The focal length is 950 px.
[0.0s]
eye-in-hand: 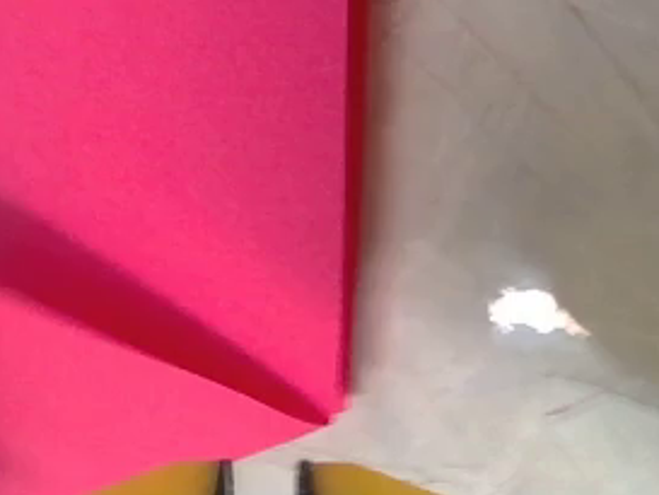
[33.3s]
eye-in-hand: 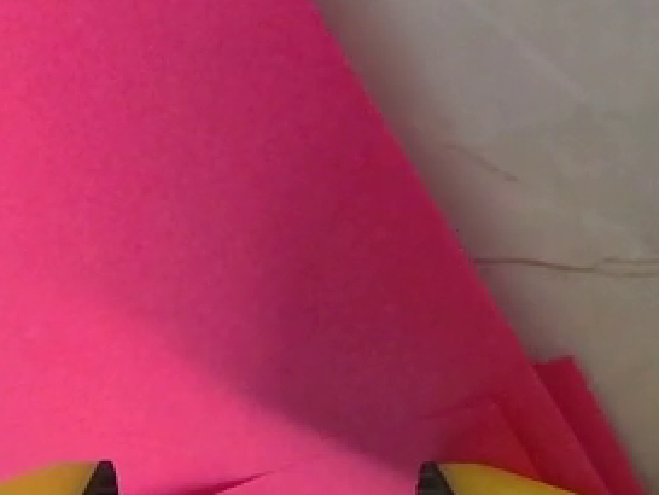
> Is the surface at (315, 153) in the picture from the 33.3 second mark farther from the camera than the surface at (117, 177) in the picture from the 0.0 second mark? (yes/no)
no
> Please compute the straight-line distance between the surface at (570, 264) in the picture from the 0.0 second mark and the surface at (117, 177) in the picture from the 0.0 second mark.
2.7 inches
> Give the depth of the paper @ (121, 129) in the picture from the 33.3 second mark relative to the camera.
4.1 inches
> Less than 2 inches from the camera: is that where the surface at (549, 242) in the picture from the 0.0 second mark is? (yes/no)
no
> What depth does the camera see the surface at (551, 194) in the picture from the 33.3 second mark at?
3.3 inches
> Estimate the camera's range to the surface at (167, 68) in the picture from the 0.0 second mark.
4.7 inches
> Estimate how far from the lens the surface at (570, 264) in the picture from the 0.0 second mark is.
3.9 inches
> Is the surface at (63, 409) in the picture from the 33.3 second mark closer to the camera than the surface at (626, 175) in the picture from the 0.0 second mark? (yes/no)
no
